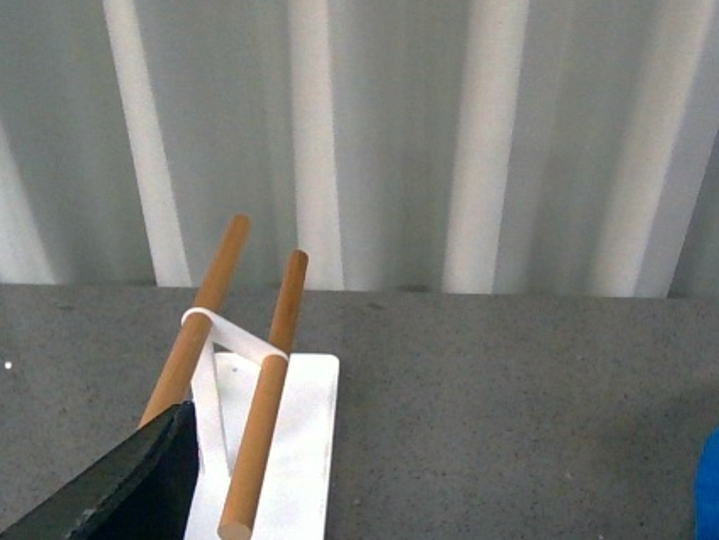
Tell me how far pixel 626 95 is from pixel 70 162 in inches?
20.46

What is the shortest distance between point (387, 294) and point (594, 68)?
28.6 centimetres

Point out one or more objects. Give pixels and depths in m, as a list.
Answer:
- table (509, 435): 0.504 m

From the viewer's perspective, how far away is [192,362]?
36.0 cm

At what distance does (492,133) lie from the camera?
58.7 cm

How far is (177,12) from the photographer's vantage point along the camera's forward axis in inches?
21.92

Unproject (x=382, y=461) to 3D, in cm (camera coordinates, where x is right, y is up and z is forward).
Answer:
(1.7, -13.7, 48.2)

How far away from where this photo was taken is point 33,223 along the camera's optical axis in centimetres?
65.3

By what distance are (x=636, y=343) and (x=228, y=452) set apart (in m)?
0.380

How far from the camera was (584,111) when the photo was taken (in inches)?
24.00

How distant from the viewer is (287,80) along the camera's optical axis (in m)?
0.608

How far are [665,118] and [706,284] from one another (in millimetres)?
227

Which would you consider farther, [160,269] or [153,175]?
[160,269]

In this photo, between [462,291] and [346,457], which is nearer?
[346,457]

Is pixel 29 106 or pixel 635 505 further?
pixel 29 106

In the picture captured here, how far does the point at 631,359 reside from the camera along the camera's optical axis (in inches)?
23.15

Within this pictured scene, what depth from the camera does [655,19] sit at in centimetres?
55.1

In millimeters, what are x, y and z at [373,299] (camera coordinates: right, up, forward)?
(15, -30, 674)
